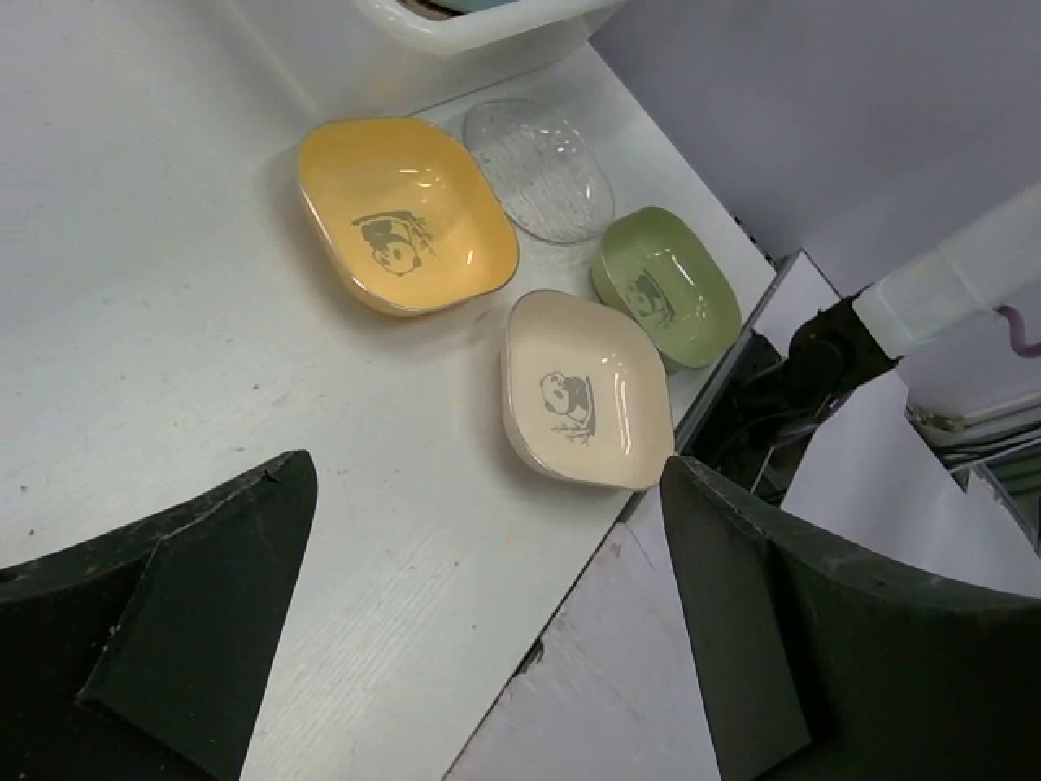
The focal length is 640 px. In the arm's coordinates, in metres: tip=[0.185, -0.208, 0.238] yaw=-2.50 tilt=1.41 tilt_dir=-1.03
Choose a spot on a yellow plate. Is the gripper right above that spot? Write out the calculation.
Yellow plate: pixel (410, 218)
Spot straight below the gripper: (261, 610)
Offset right in the image ≈ 0.049 m
Offset up in the image ≈ 0.275 m
Image right, in the arm's axes = (cos(yaw), sin(yaw)) = (cos(-2.50), sin(-2.50)) = (-0.801, -0.598)
Image up, in the arm's axes = (-sin(yaw), cos(yaw)) = (0.598, -0.801)
Move = offset right * image right + offset up * image up = 0.049 * (-0.801, -0.598) + 0.275 * (0.598, -0.801) = (0.125, -0.250) m
New position = tip + move = (0.185, -0.208) + (0.125, -0.250) = (0.310, -0.458) m
Length of the move = sqrt(0.125^2 + (-0.250)^2) = 0.280 m
Lined up (within 0.02 m)? 0.280 >= 0.02, so no
